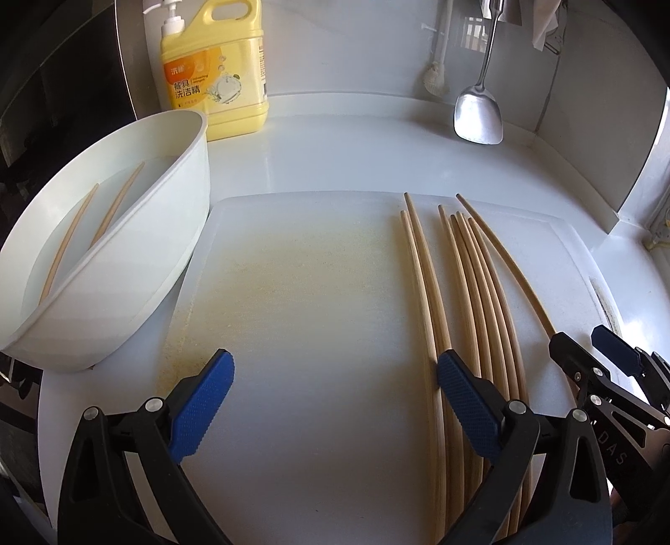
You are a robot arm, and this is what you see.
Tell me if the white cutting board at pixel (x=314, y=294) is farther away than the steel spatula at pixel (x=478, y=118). no
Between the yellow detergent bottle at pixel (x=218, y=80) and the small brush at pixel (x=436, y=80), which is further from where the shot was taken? small brush
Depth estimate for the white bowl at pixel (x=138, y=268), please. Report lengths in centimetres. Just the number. 10.7
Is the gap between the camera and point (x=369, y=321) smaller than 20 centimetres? yes
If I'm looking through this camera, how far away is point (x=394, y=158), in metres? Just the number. 0.260
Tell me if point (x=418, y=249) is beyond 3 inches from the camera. yes
